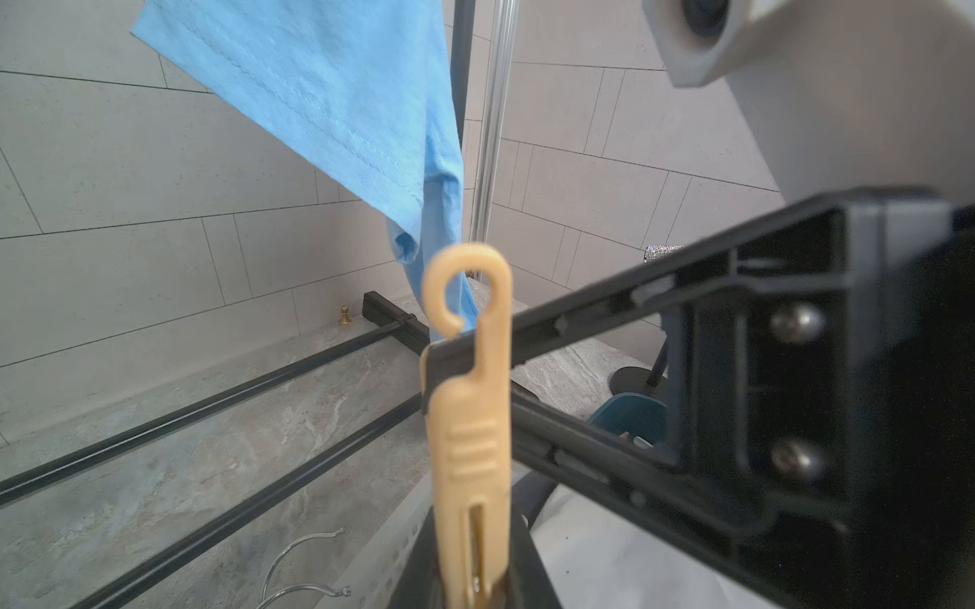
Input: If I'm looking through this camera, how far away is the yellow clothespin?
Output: 67 millimeters
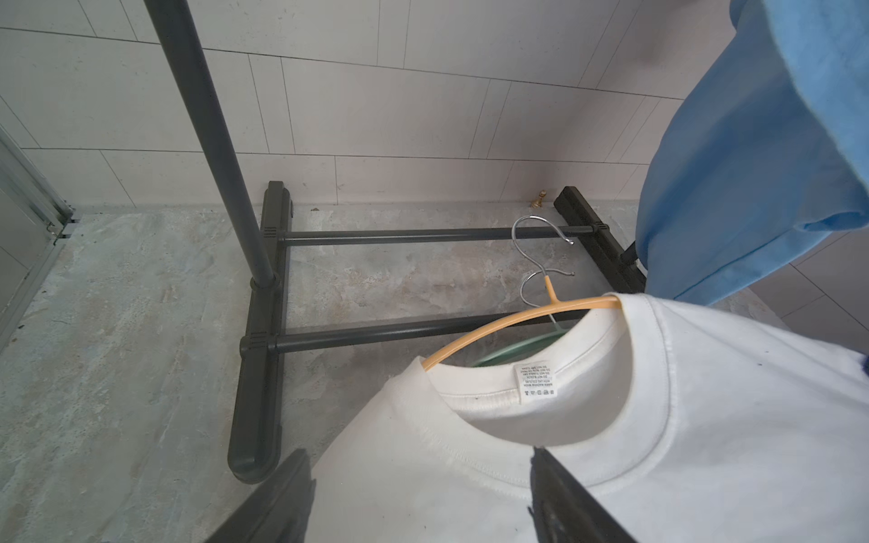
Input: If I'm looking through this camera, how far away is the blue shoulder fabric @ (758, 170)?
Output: 247 millimeters
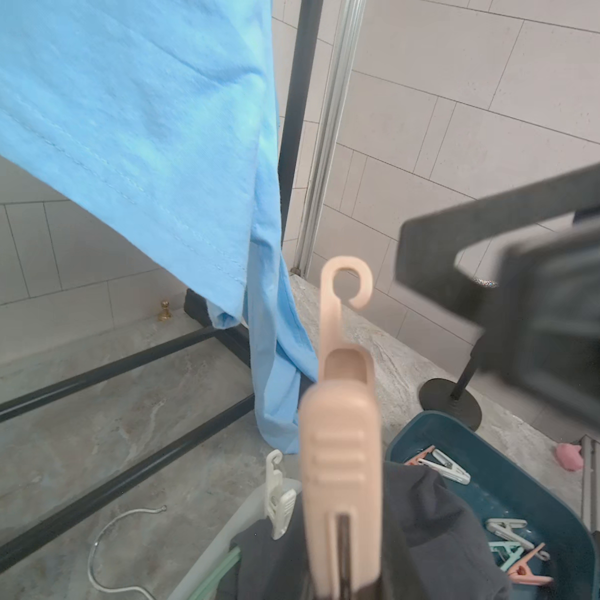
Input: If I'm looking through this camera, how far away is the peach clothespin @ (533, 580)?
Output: 382 millimeters
